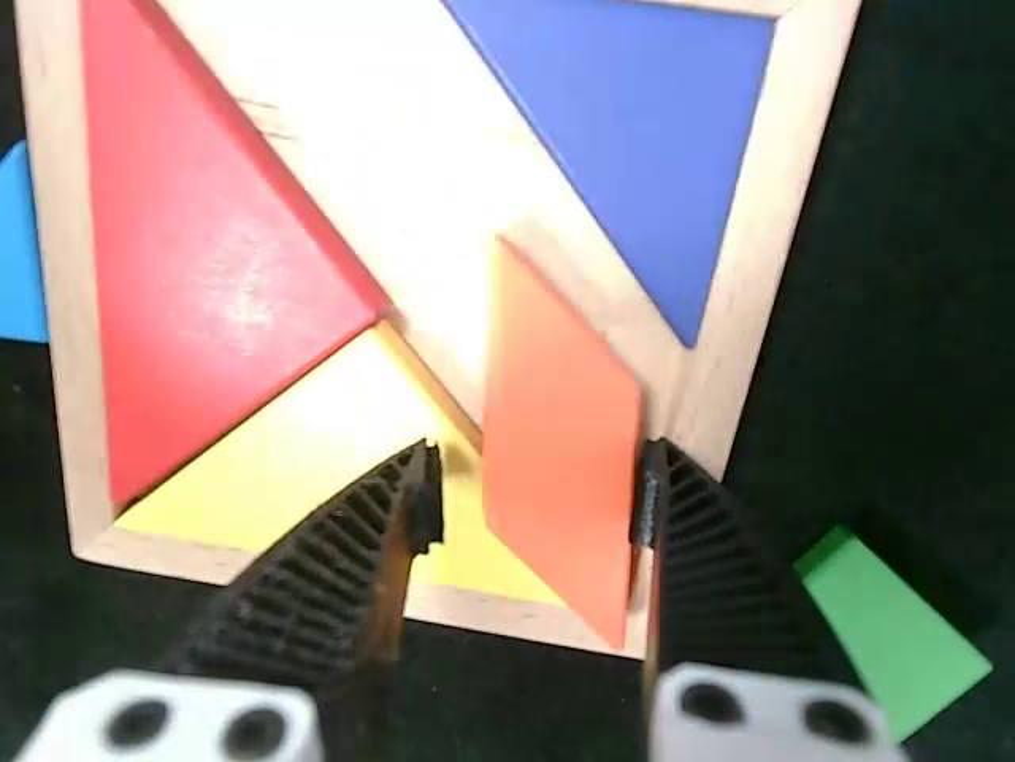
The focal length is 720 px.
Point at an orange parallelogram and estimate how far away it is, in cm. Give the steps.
Location: (563, 446)
Opposite edges: (482, 437), (641, 448)
Apparent size = √((641 − 482)² + (448 − 437)²) = 159 px
Physical size ≈ 2.8 cm
Depth = focal length × physical size / apparent size = 720 × 2.8 / 159 = 12.7 cm
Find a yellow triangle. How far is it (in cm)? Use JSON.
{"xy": [303, 484], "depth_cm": 13.7}
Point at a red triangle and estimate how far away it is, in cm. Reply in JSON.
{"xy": [208, 286], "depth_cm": 12.2}
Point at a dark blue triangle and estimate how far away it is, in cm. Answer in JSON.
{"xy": [635, 129], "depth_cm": 10.9}
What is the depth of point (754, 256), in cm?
11.5
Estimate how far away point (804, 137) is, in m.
0.108
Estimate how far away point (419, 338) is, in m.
0.127
